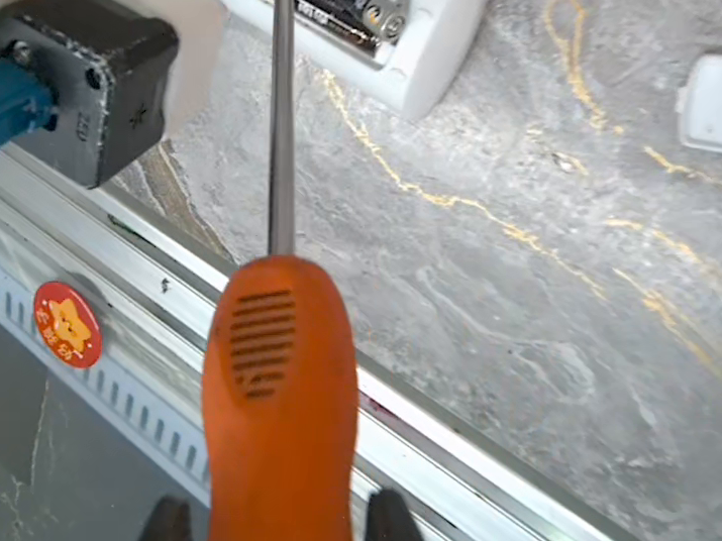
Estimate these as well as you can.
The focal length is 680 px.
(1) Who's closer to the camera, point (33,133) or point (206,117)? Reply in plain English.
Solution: Point (33,133) is nearer.
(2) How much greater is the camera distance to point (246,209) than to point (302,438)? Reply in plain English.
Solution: by 19.9 cm
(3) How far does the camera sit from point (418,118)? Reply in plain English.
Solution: It's roughly 22.4 cm from the lens.
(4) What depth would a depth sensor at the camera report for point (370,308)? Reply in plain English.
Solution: Approximately 28.0 cm.
